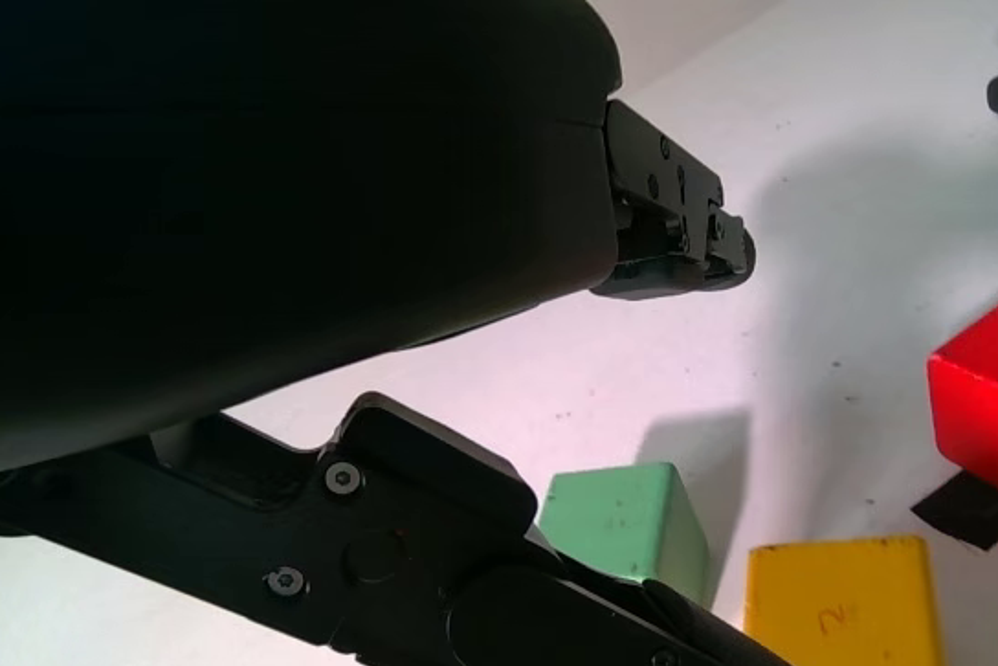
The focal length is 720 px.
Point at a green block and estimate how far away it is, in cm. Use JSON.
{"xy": [626, 521], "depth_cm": 22.7}
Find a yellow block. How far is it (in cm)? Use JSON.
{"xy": [842, 610], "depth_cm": 18.2}
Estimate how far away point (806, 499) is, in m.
0.27
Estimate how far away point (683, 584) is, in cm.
23.8
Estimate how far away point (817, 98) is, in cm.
44.9
